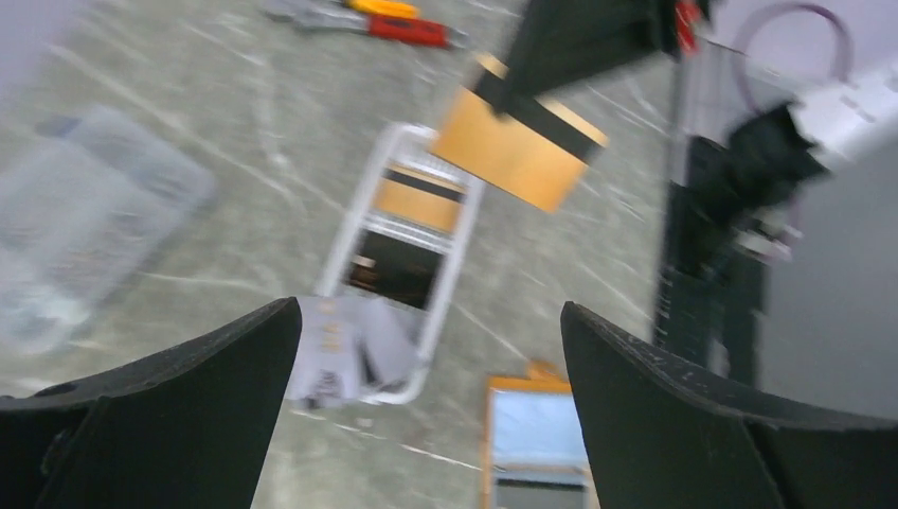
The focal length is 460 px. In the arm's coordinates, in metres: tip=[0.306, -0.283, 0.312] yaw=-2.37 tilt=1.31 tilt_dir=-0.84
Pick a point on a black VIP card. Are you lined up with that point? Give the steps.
Black VIP card: pixel (394, 265)
Going straight down, the gripper lands at: (400, 403)
Gap right in the picture: about -0.011 m
Gap up in the picture: about 0.132 m
Picture right, in the arm's axes = (cos(yaw), sin(yaw)) = (cos(-2.37), sin(-2.37)) = (-0.717, -0.697)
Picture up, in the arm's axes = (-sin(yaw), cos(yaw)) = (0.697, -0.717)
Move = gap right * picture right + gap up * picture up = -0.011 * (-0.717, -0.697) + 0.132 * (0.697, -0.717) = (0.100, -0.087) m
Target = tip + move = (0.306, -0.283) + (0.100, -0.087) = (0.406, -0.370) m
Distance to move = sqrt(0.100^2 + (-0.087)^2) = 0.133 m
Lined up (within 0.02 m)? 0.133 >= 0.02, so no
